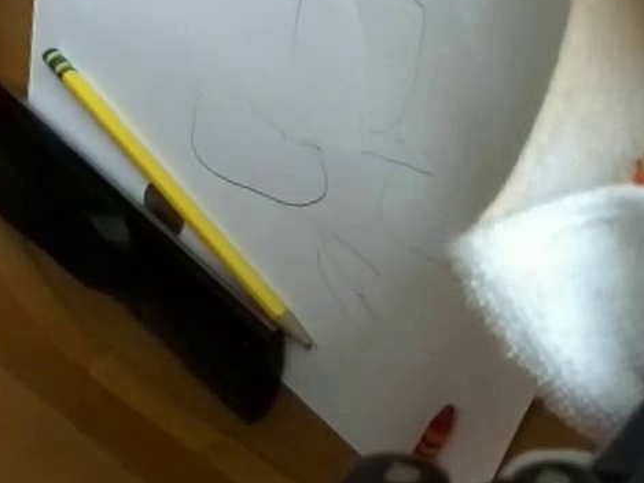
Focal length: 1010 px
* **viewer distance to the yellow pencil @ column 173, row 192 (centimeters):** 43.0
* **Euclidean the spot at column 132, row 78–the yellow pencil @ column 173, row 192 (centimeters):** 4.8
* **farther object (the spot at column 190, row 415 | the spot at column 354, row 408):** spot at column 190, row 415
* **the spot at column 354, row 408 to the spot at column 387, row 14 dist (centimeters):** 15.5
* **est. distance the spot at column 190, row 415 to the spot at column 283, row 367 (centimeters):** 6.9
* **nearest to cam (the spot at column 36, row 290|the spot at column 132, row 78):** spot at column 132, row 78
